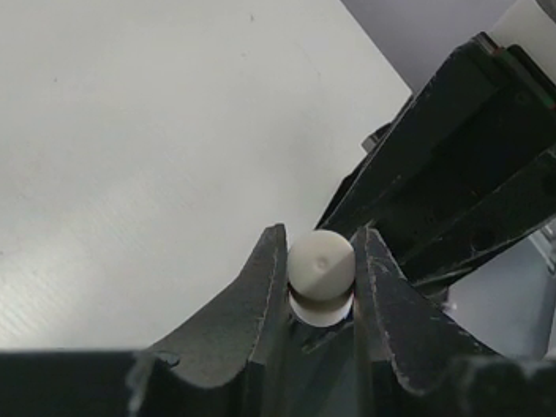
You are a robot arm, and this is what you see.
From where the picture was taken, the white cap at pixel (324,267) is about 0.128 meters away.
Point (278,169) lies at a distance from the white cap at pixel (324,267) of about 0.508 meters.
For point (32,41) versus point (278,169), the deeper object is point (278,169).
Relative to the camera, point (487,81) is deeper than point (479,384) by 0.177 meters.
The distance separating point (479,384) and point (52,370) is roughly 0.024 meters.
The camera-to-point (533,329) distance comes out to 0.811 meters.
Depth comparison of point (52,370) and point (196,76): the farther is point (196,76).
